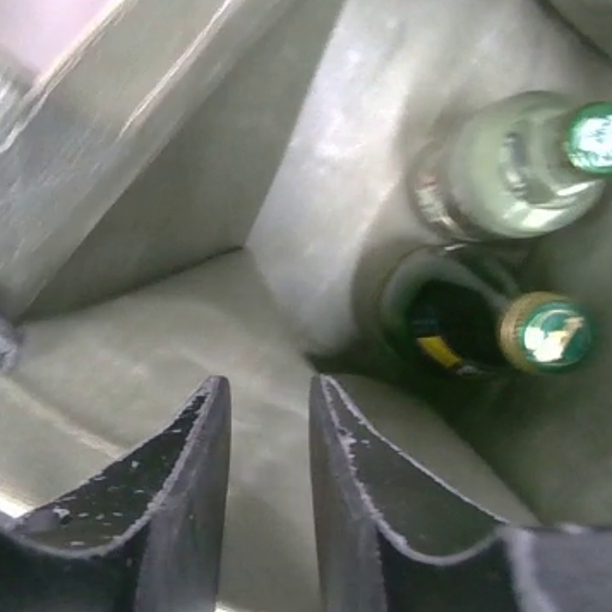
Is more or less of the green-capped bottle at (520,172) found on the photo's right half than on its left half?
(A) more
(B) less
A

If you pan a magnifier downward starting at the photo's top edge, which of the green bottle at (455,314) or the green-capped bottle at (520,172) does it pass over first?
(A) the green bottle
(B) the green-capped bottle
B

